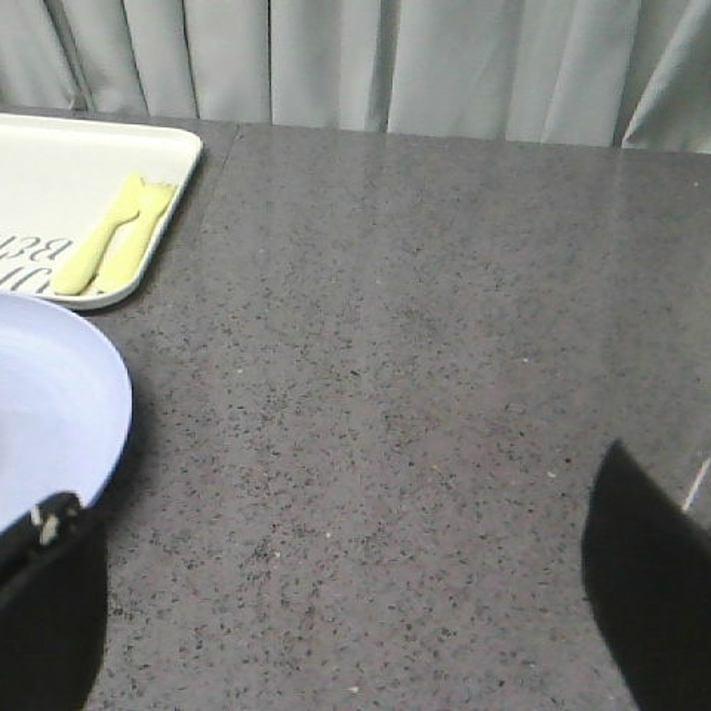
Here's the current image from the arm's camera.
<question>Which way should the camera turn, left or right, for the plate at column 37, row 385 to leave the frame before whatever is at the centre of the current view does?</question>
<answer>Right.</answer>
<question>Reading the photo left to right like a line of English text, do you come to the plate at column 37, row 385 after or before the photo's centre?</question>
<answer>Before.</answer>
